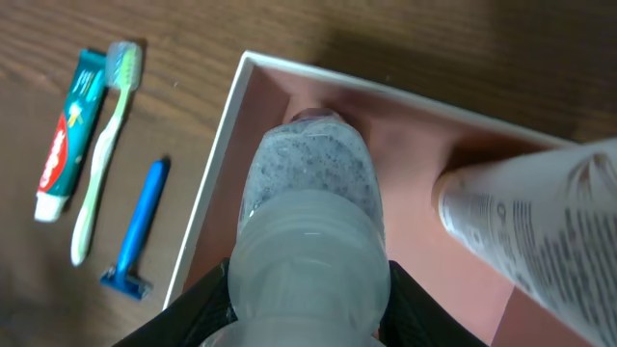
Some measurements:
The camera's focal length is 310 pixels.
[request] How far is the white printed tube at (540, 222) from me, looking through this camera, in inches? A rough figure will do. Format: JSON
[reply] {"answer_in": 4}
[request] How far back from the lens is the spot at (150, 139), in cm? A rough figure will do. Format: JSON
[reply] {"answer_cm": 26}
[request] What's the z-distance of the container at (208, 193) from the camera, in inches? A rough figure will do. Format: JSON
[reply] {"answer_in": 6}
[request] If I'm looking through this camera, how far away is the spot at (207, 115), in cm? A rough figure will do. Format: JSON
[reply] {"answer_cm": 25}
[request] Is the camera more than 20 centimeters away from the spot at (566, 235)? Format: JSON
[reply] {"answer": false}
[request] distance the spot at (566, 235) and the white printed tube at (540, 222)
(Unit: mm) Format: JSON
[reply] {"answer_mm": 11}
